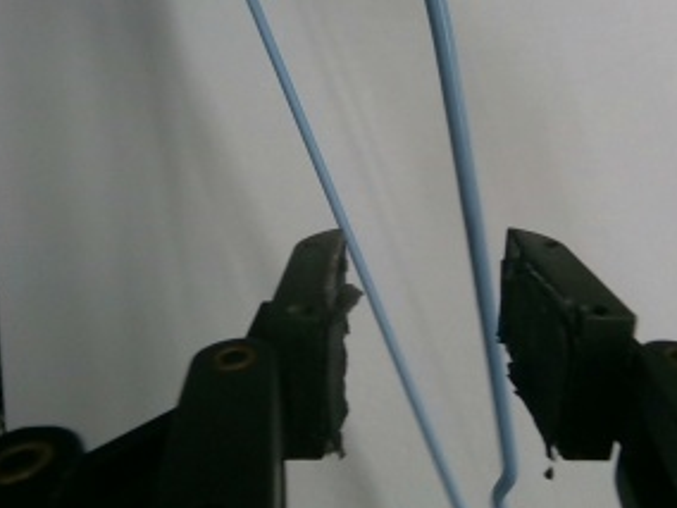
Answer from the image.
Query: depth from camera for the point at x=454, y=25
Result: roughly 12.9 in
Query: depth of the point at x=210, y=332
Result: roughly 10.2 in
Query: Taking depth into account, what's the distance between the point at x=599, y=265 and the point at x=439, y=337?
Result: roughly 4.5 in
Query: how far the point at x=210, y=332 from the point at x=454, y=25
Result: roughly 9.5 in
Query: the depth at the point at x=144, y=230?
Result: roughly 10.5 in
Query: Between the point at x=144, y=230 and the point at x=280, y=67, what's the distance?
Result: roughly 4.7 in
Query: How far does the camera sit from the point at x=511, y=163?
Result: roughly 12.2 in
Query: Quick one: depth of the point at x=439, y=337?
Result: roughly 11.0 in
